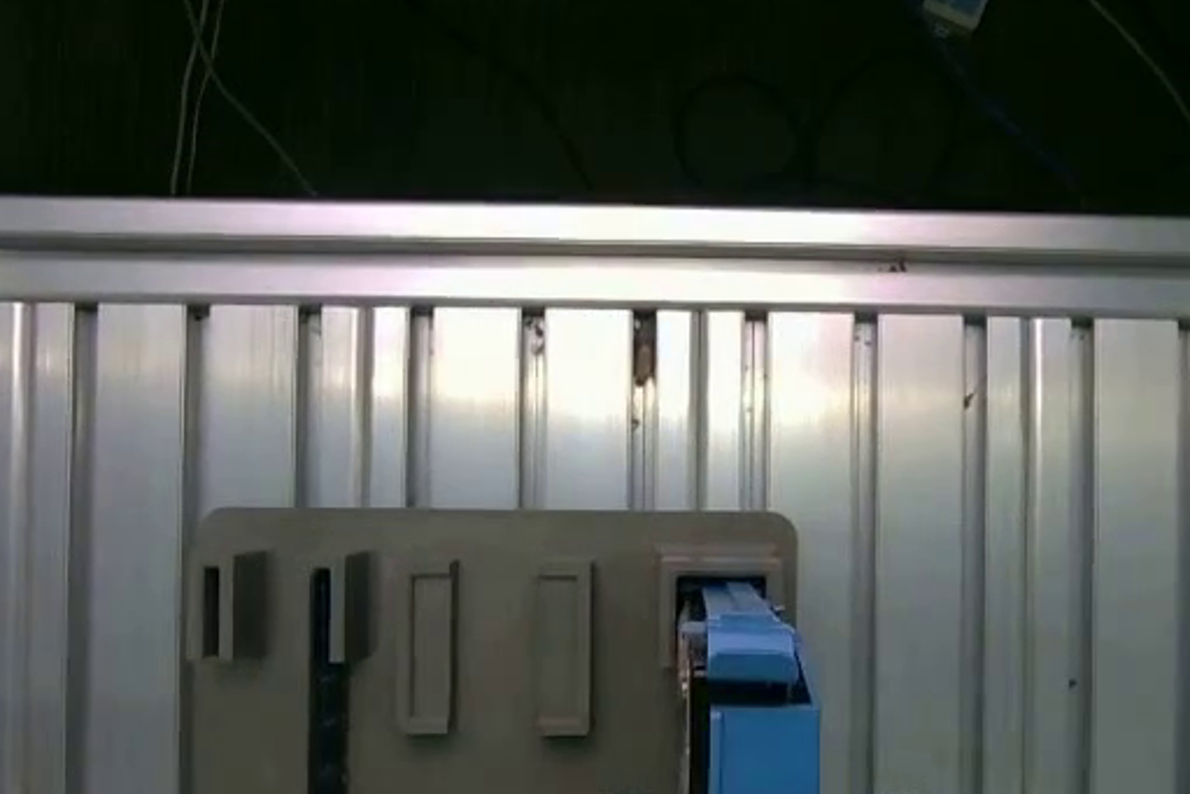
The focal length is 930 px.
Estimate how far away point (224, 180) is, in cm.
116.1
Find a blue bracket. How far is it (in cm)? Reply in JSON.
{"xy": [762, 692], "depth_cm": 17.3}
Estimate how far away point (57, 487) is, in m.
0.327
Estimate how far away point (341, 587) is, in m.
0.297
